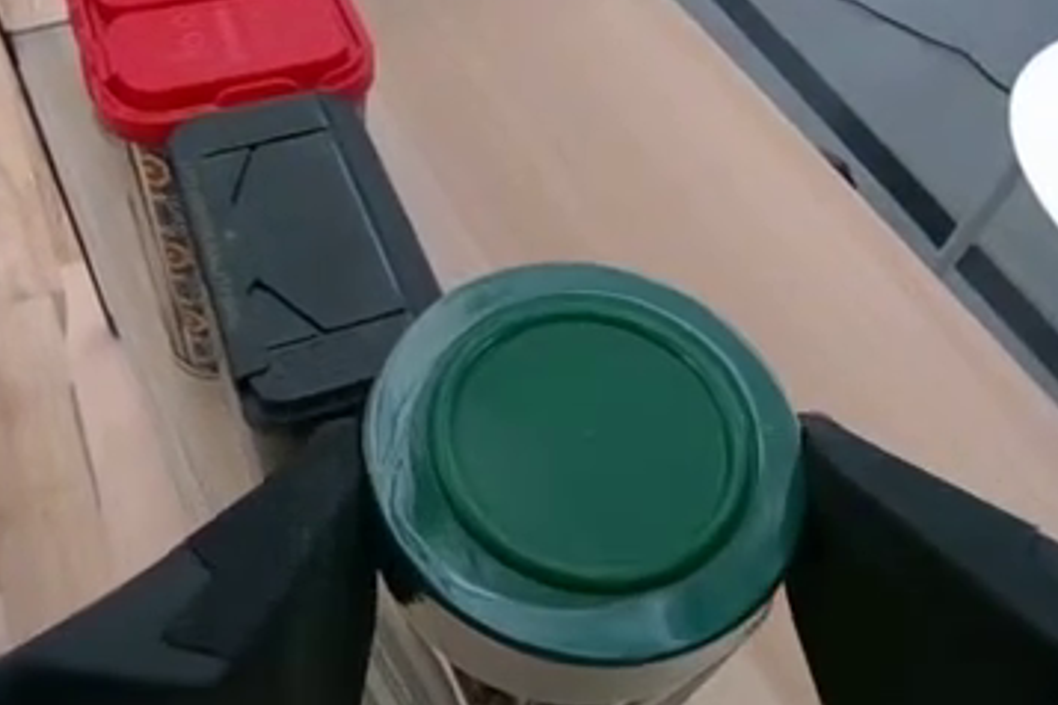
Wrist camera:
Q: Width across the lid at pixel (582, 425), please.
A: 4.2 cm
